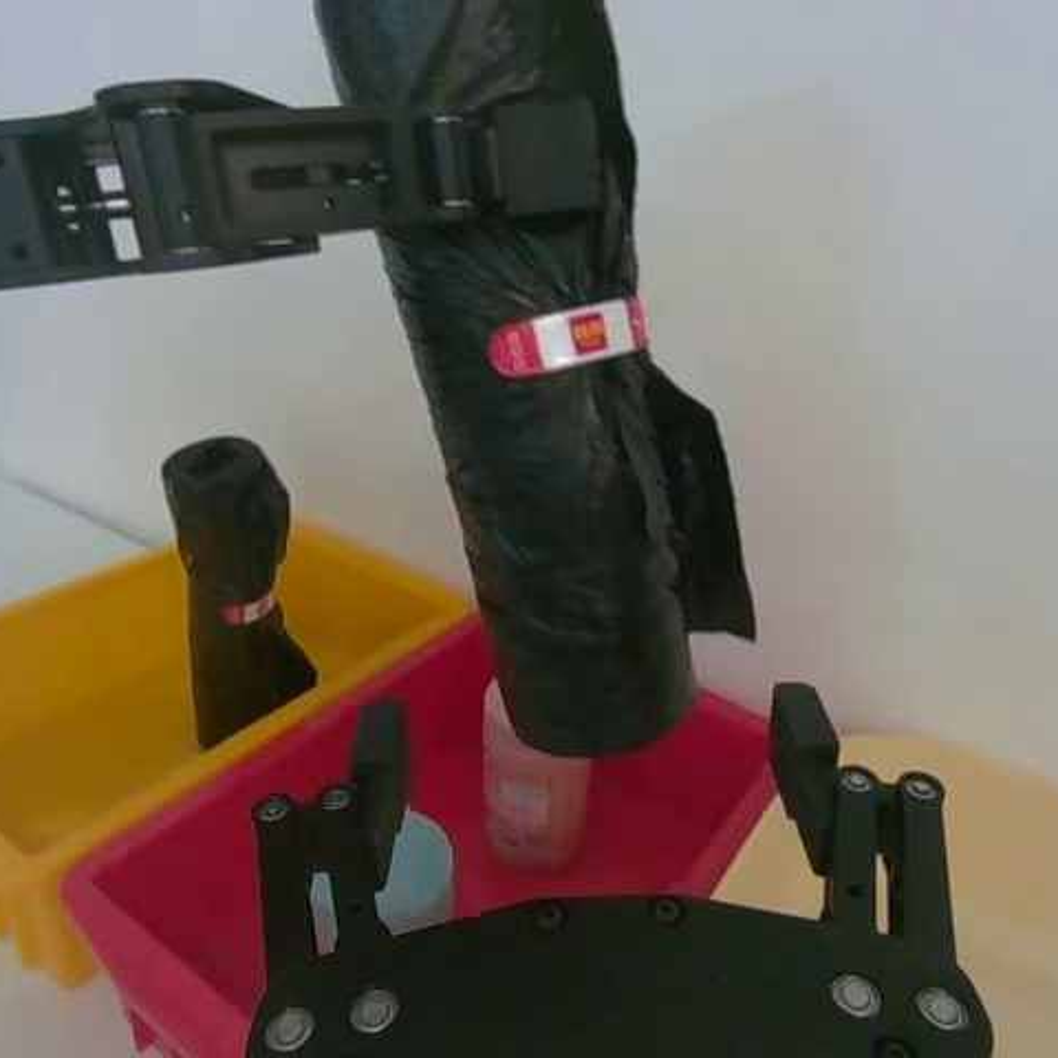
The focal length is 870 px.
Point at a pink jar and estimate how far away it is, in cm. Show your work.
Position in the image: (534, 792)
Edge pixels: (486, 774), (589, 774)
Size in pixels = 589 − 486 = 103 px
Real size ≈ 4.5 cm
Depth = focal length × real size ÷ size in pixels = 870 × 4.5 ÷ 103 = 38.0 cm
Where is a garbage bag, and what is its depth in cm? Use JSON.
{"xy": [587, 472], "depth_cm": 16.7}
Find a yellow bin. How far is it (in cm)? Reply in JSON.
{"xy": [25, 732], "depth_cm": 44.8}
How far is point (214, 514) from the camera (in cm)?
37.5
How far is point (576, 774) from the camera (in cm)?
37.0
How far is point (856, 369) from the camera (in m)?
0.341
